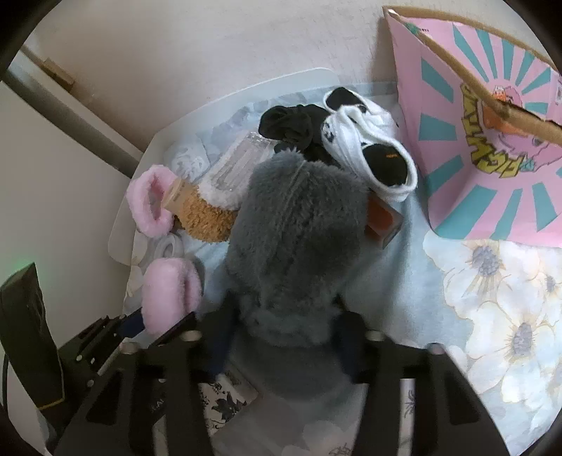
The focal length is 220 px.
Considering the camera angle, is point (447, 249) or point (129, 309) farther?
point (129, 309)

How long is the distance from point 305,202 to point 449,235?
97mm

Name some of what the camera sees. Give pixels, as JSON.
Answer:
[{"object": "held pink roll", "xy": [172, 291]}]

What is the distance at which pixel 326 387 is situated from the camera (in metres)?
0.100

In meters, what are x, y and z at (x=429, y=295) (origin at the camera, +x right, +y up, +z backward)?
(0.088, -0.035, -0.101)

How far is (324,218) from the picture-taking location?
0.082 metres

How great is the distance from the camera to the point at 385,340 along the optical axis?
0.228 ft

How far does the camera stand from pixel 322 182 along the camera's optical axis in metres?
0.082

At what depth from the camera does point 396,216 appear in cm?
11.4

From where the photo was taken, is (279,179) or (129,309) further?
(129,309)

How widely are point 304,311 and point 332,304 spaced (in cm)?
1.4

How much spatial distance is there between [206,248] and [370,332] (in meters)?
0.155

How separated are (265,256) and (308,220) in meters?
0.023

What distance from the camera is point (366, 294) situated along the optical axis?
0.119 metres

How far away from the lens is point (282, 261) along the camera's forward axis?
8.5 cm

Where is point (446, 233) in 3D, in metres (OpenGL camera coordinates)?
(0.102, 0.001, -0.102)

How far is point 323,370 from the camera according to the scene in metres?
0.103
